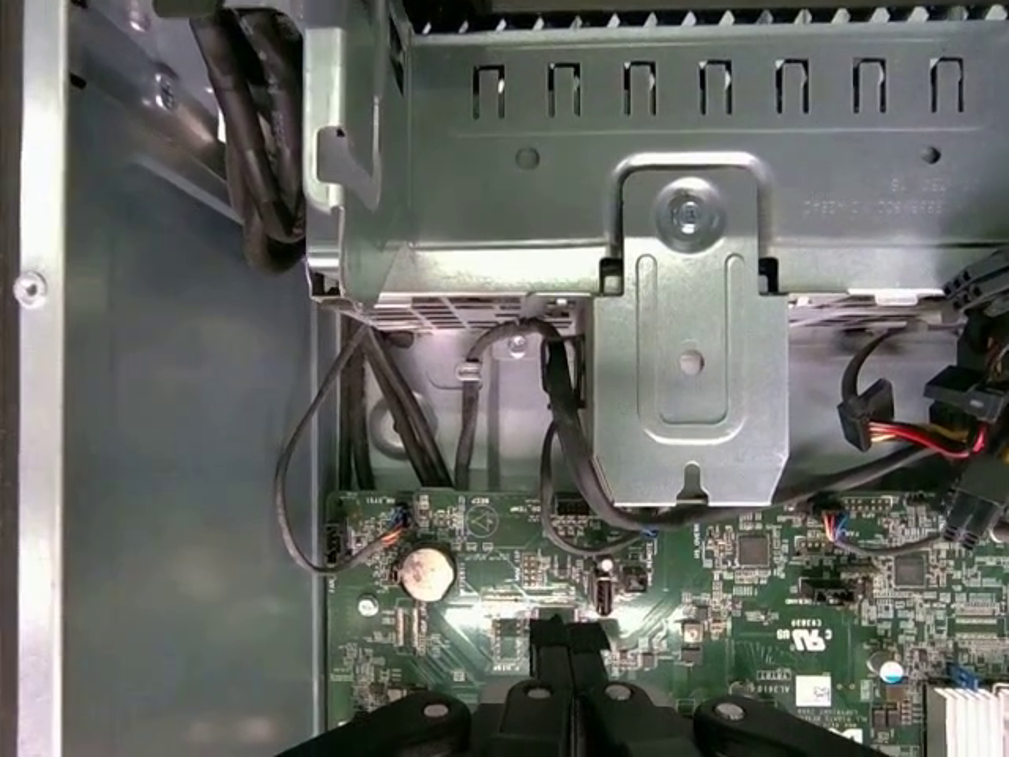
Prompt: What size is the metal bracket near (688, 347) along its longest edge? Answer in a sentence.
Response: The estimate for the length of the metal bracket near (688, 347) is 0.09 meters.

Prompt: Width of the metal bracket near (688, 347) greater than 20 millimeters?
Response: Yes

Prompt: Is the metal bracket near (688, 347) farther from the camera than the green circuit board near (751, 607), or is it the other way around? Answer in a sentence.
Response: Of the two, the metal bracket near (688, 347) and the green circuit board near (751, 607), the farther is the green circuit board.

